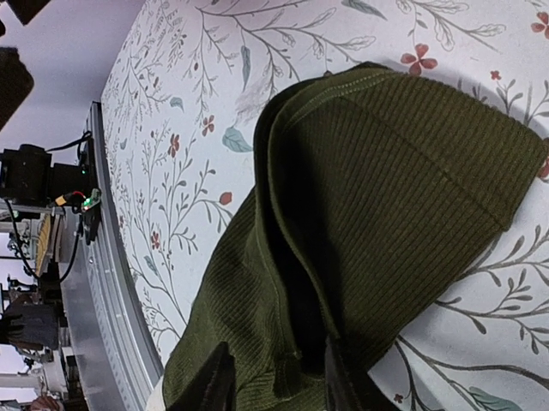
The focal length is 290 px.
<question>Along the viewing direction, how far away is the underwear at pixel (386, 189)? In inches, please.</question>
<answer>3.4 inches, roughly.</answer>
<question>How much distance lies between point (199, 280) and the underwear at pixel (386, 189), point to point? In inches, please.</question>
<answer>Just about 5.1 inches.</answer>
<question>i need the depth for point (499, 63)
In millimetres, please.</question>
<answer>It's about 73 millimetres away.</answer>
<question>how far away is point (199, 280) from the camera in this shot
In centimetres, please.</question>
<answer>The camera is 17.4 centimetres from point (199, 280).</answer>
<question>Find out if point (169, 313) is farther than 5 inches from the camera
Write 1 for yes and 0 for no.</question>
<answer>1</answer>
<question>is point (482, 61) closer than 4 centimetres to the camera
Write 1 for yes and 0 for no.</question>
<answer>0</answer>
